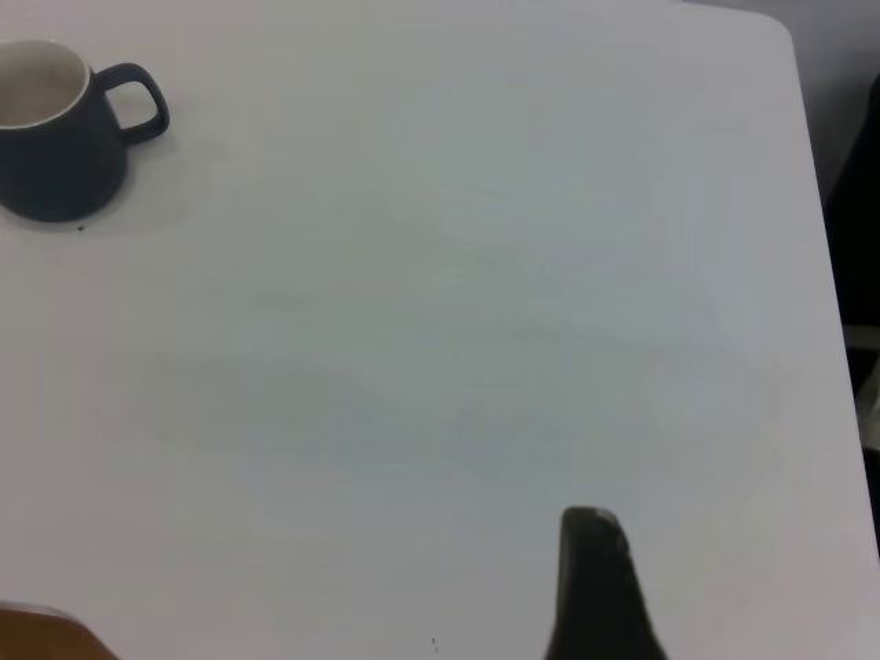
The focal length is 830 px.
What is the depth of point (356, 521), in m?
0.474
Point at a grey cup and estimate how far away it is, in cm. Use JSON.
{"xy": [55, 138], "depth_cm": 49.2}
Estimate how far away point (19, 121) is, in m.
0.523
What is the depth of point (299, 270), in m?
0.554
